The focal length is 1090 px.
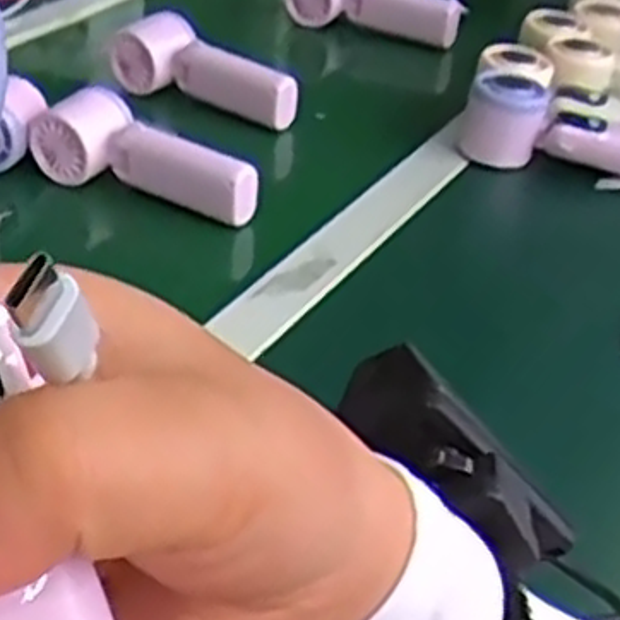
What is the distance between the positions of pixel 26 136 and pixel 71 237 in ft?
0.270

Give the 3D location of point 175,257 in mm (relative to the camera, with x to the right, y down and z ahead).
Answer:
(-98, -38, 785)

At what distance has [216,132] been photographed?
3.025 ft

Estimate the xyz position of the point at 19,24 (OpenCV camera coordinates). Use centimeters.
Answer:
(-28.2, -27.7, 104.1)

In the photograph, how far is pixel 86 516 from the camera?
135 millimetres

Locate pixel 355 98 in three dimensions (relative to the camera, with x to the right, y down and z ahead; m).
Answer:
(0.045, -0.212, 1.096)

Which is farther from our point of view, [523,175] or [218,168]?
[523,175]

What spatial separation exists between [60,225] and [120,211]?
0.157 feet

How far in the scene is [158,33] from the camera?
2.948ft

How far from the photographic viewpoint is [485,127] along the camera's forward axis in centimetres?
81.0

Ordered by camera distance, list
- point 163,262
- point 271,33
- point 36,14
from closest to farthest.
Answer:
point 163,262
point 36,14
point 271,33

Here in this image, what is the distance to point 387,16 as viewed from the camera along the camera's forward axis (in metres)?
1.077

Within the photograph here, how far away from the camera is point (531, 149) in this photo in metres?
0.815

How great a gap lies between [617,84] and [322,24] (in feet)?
1.029

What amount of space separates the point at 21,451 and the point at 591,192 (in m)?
0.718

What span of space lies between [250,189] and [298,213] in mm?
424

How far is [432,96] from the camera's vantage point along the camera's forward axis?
1.099 meters

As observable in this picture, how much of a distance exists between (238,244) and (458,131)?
20.3cm

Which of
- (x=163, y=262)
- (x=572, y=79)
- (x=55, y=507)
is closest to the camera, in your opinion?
(x=55, y=507)

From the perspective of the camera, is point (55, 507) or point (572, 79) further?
point (572, 79)

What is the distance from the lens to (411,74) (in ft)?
3.577

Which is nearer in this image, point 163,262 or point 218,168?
point 218,168

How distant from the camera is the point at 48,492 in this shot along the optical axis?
5.21 inches
